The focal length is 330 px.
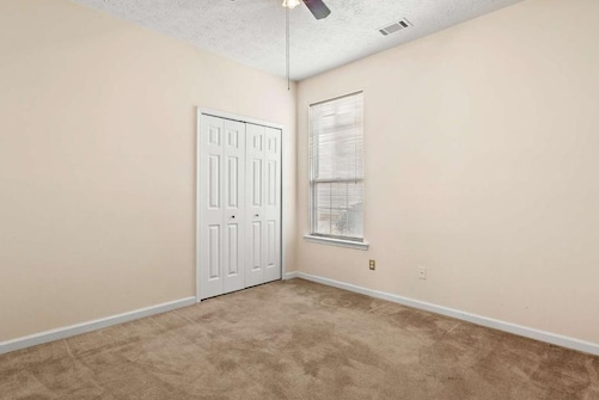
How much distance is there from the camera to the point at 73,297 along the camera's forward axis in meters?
2.76

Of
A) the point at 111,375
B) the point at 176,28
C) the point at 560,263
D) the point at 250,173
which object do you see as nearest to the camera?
the point at 111,375

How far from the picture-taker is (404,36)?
133 inches

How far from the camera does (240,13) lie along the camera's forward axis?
9.65 ft

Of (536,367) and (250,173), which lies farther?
(250,173)

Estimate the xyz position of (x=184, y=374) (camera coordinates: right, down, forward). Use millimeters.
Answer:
(-758, 1147, 2175)

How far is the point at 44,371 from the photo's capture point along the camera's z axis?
2.17 m

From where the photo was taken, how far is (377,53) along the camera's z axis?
3772 millimetres

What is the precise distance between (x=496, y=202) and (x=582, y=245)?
652mm

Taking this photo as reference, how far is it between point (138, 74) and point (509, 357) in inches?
154

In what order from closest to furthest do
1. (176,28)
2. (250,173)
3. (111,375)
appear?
1. (111,375)
2. (176,28)
3. (250,173)

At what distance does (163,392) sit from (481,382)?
6.39ft

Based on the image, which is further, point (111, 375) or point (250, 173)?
point (250, 173)

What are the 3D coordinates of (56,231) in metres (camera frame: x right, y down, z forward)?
(-1.99, 0.25, 2.67)

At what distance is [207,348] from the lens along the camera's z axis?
2.55 meters

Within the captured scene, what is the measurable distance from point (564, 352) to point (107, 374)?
3.24m

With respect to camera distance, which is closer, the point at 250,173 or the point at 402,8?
the point at 402,8

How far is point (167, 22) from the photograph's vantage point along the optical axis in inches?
121

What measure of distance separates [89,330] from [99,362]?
66 centimetres

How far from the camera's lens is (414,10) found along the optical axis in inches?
114

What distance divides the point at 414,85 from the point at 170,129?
8.43 feet

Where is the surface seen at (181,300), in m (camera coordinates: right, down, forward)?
(-1.24, 1.05, 3.46)

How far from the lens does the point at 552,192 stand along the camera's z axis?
105 inches
